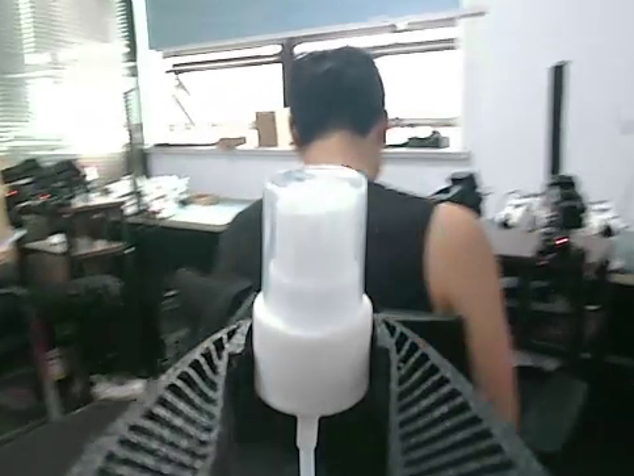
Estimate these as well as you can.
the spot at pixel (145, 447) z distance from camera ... 0.3 ft.
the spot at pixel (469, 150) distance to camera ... 7.2 ft.
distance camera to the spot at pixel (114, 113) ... 10.5 ft.
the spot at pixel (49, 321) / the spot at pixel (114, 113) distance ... 4.8 ft.
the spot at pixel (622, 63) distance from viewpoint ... 6.0 ft.
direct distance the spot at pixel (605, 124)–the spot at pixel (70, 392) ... 6.8 ft.
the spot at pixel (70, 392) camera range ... 7.3 ft.
